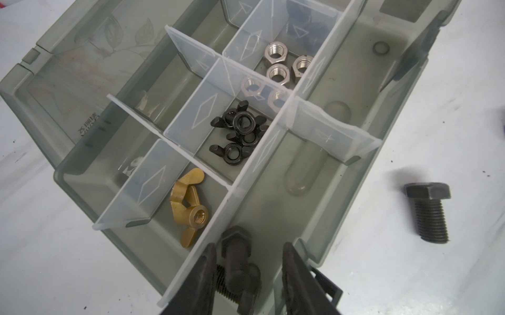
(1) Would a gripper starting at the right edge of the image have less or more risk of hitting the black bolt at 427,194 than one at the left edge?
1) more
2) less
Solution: 1
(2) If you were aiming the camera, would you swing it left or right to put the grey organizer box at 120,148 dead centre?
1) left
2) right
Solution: 1
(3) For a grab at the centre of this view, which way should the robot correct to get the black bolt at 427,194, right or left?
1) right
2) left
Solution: 1
